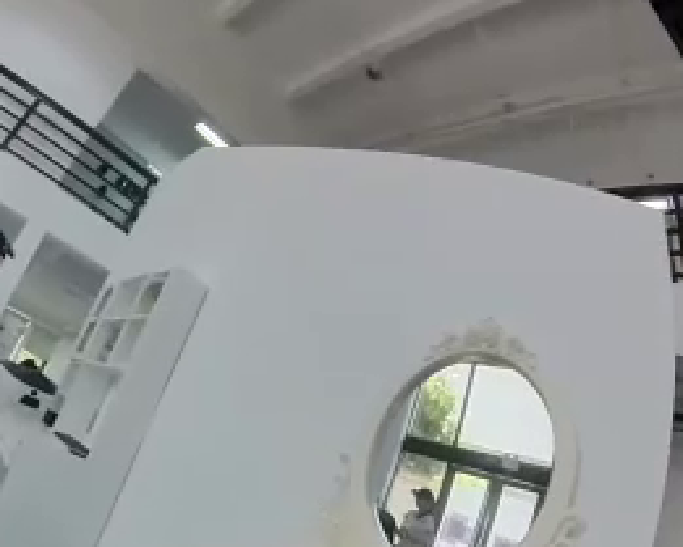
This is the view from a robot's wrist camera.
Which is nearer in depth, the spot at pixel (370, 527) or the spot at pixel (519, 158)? The spot at pixel (370, 527).
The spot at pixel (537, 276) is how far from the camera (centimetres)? 122 cm.
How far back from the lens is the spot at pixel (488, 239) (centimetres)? 139 cm.
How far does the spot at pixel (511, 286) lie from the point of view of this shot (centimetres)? 124 cm.
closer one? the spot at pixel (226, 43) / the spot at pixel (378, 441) The spot at pixel (378, 441).
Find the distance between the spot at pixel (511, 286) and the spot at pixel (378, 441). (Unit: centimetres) 60 cm.
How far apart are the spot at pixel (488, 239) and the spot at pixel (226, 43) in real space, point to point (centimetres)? 567 cm.
